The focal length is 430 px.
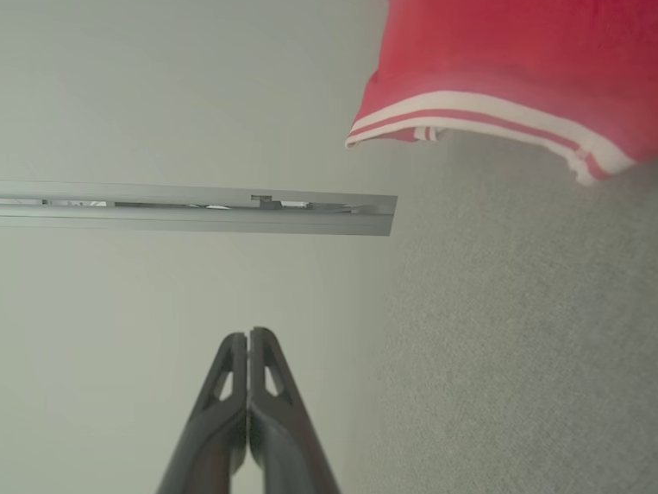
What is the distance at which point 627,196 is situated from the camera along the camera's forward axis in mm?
176

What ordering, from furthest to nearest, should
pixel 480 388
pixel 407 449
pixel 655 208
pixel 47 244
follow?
1. pixel 47 244
2. pixel 407 449
3. pixel 480 388
4. pixel 655 208

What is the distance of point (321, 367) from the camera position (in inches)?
32.68

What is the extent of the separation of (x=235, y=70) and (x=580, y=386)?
0.558 m

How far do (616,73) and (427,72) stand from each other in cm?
8.4

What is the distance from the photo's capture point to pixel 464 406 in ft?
0.880

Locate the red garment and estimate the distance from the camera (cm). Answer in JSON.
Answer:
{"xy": [556, 39], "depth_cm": 17.9}

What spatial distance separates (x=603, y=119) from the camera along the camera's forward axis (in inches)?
6.39

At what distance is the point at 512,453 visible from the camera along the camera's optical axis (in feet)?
0.733

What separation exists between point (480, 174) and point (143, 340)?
63.3 cm

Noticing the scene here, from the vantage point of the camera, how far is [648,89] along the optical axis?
15.3 cm

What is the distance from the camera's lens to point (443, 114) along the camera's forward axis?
21.2cm

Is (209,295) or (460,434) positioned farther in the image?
(209,295)

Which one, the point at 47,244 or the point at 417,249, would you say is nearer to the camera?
the point at 417,249

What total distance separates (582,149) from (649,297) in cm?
5.5

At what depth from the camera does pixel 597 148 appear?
16.3cm

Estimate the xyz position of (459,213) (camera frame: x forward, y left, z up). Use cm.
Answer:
(29.7, -8.1, 2.1)

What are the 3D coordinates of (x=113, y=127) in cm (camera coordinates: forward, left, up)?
(57.1, 30.5, 17.2)
